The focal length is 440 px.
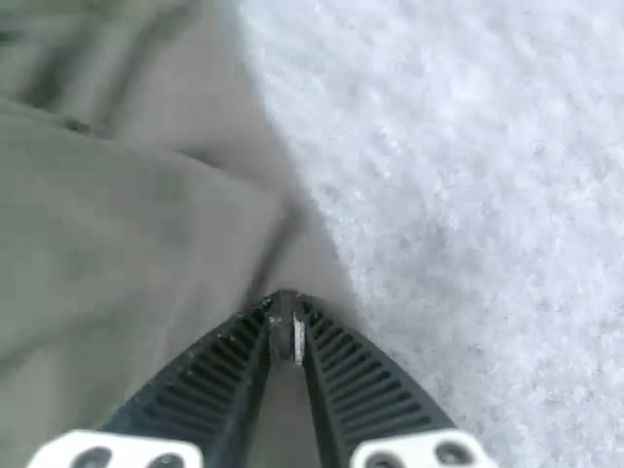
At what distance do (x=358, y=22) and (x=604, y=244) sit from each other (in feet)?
0.430

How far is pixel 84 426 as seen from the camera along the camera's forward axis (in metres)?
0.115

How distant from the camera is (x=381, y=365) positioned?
0.100 meters

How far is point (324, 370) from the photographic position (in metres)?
0.099

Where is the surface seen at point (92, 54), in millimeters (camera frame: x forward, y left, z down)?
(114, 60, -47)

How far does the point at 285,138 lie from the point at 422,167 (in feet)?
0.161

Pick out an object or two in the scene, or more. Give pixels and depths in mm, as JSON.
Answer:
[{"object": "olive shirt", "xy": [118, 214], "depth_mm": 118}]

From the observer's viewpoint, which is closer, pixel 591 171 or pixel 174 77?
pixel 174 77

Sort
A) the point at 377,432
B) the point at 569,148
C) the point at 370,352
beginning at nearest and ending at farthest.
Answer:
the point at 377,432 < the point at 370,352 < the point at 569,148

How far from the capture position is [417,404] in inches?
3.46

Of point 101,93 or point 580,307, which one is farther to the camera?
point 580,307

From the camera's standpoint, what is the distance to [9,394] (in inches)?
4.34

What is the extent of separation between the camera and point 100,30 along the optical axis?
11.6 cm

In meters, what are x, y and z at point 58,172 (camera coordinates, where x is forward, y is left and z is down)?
(0.113, 0.068, -0.016)

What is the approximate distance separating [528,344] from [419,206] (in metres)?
0.071

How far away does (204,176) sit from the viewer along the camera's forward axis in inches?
4.86

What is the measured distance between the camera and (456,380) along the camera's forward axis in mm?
158

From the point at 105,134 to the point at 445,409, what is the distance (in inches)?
5.53
